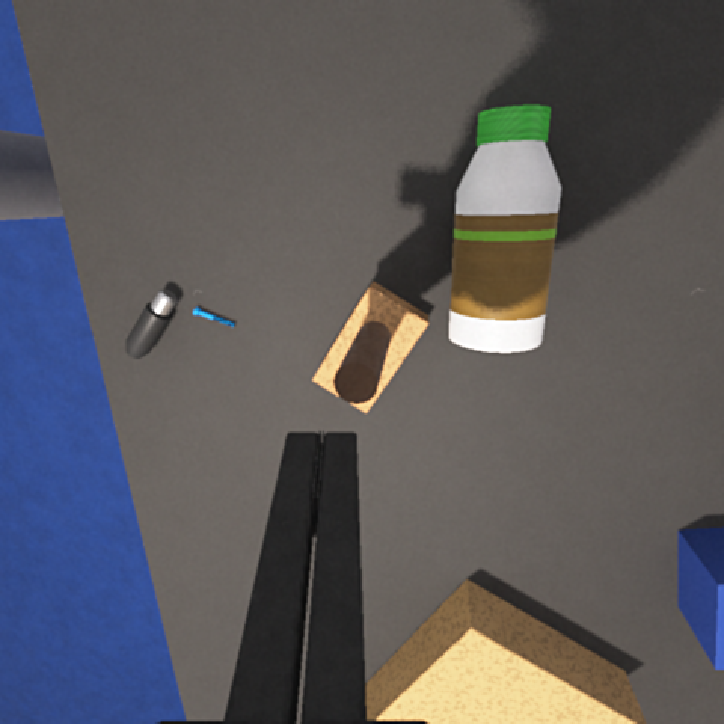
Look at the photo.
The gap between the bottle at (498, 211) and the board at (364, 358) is 1.1 cm.
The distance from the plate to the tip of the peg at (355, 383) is 6.7 cm.
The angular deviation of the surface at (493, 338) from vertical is 82°.
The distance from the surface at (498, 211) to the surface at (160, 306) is 19.7 cm.
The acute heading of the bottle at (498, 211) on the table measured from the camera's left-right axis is 89°.
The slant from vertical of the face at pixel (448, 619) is 0°.
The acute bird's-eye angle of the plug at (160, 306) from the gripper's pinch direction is 52°.
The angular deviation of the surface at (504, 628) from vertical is 0°.
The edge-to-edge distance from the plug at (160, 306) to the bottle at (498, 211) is 16.4 cm.
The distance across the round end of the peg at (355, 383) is 1.9 cm.
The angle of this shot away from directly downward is 22°.
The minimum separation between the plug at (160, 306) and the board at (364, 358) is 9.6 cm.
